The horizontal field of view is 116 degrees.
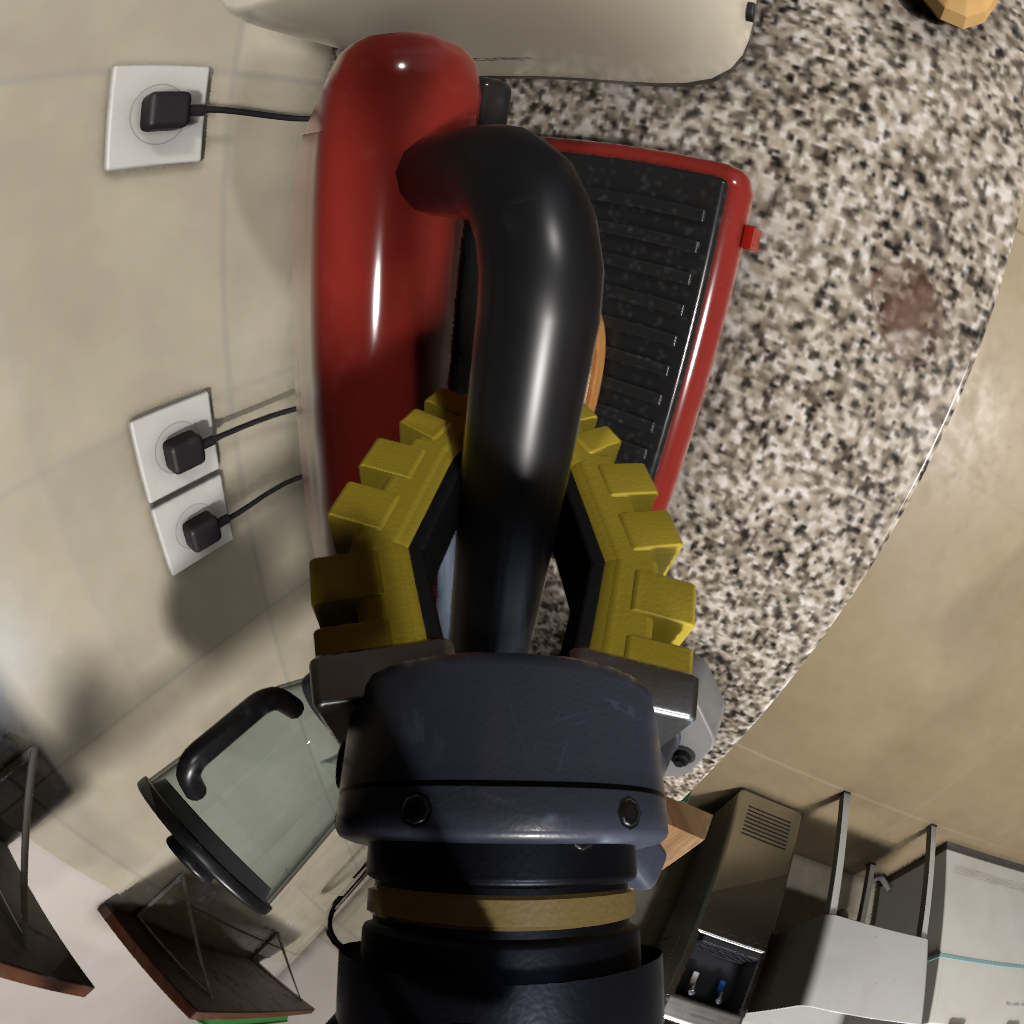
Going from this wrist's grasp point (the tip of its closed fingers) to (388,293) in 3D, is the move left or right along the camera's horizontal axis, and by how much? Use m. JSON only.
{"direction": "left", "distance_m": 0.031}

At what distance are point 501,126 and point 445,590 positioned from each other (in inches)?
6.67

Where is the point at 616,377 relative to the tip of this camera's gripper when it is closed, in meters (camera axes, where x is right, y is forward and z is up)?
(0.063, 0.166, 0.067)

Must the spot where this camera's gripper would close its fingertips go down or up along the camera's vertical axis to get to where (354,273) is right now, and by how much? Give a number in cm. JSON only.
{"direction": "up", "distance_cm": 4.8}

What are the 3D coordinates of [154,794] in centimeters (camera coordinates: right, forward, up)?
(-25.6, 25.9, -20.2)

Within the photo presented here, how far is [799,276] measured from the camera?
0.250 meters

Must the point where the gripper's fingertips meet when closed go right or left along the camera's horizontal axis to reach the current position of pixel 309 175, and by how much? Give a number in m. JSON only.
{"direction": "left", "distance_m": 0.062}

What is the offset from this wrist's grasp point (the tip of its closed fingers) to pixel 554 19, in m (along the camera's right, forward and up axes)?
(0.021, 0.030, 0.212)

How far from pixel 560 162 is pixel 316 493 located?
0.149 metres

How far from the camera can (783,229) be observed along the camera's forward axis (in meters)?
0.242

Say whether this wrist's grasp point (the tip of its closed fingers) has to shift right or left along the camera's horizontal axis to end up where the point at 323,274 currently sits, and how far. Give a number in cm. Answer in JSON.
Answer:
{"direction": "left", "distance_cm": 4.9}

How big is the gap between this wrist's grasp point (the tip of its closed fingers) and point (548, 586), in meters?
0.355

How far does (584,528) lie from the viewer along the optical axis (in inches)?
3.84

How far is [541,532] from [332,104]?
0.118 m

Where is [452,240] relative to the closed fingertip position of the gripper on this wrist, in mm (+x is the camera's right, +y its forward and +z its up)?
(-15, 0, 60)

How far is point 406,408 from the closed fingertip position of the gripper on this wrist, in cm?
3.9

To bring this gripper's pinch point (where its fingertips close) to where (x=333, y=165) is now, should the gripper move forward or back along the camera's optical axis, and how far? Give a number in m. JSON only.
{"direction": "back", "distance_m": 0.022}

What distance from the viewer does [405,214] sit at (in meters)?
0.109

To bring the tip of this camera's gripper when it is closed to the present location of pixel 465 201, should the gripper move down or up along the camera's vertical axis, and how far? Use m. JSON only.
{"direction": "up", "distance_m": 0.043}

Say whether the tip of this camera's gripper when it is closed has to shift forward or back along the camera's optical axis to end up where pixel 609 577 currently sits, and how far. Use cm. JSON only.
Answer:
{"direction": "back", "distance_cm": 3.3}
